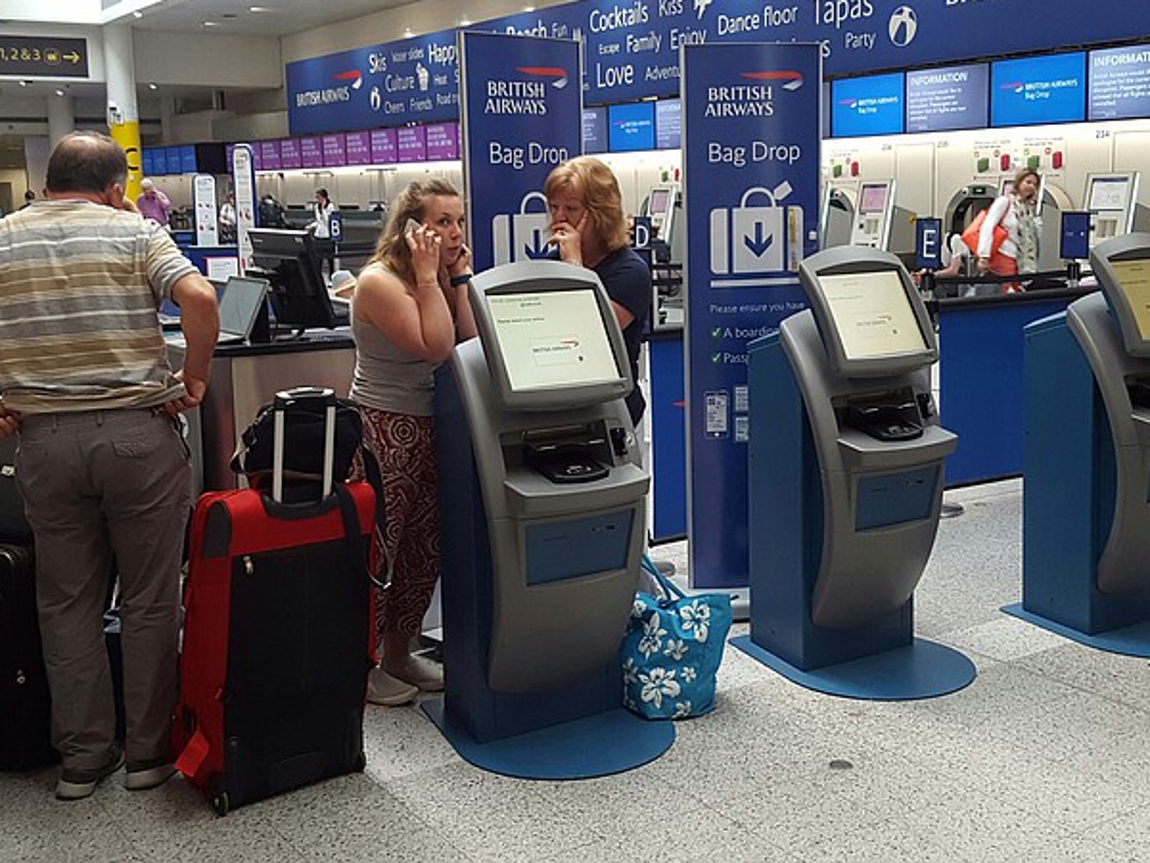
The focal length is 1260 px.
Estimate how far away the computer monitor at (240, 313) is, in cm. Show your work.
Edges: (246, 275), (246, 340)
Actual size ~ 23.0 cm
Size in pixels = 340 - 275 = 65 px
Depth = focal length * actual size / size in pixels = 1260 * 23.0 / 65 = 445.8 cm
